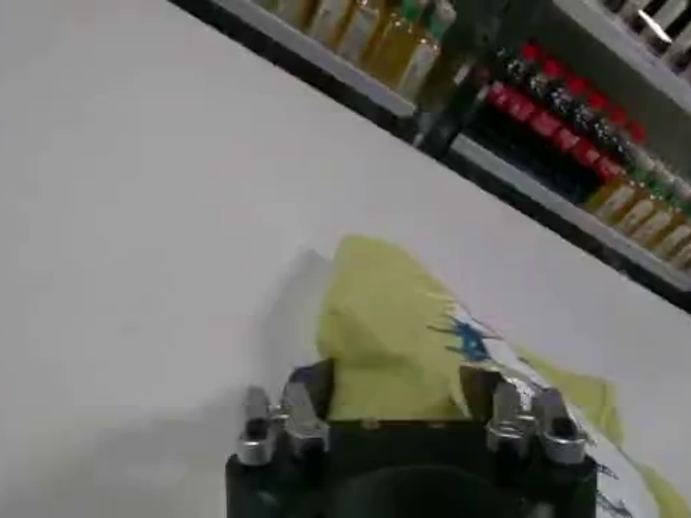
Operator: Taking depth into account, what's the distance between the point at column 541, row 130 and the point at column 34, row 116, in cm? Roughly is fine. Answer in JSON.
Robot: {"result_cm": 104}
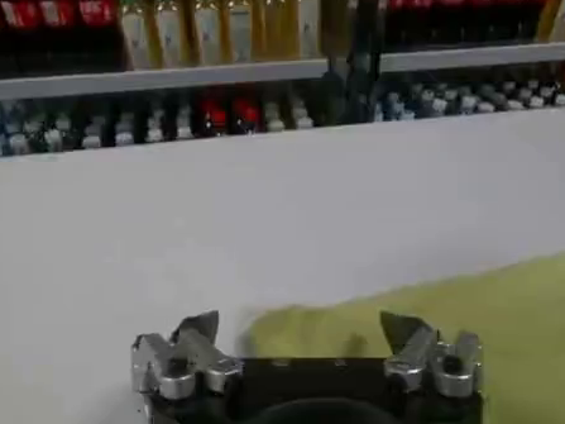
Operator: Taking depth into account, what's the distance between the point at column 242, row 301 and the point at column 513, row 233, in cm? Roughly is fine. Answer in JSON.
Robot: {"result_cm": 21}
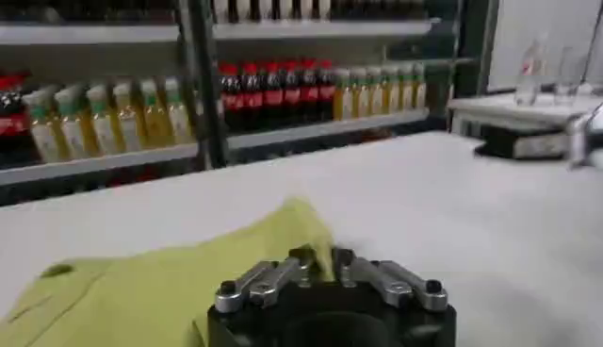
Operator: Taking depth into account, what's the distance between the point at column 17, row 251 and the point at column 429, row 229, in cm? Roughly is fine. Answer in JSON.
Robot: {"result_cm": 46}
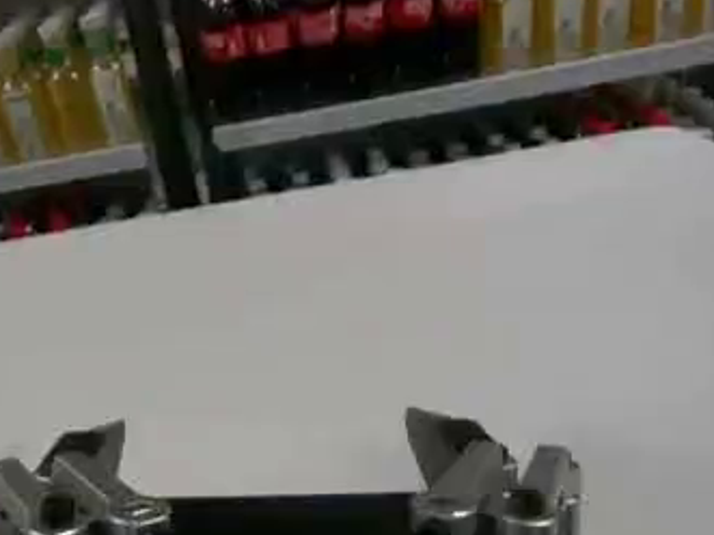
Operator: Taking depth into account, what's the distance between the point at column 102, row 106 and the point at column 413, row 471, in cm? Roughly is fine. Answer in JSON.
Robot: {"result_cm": 91}
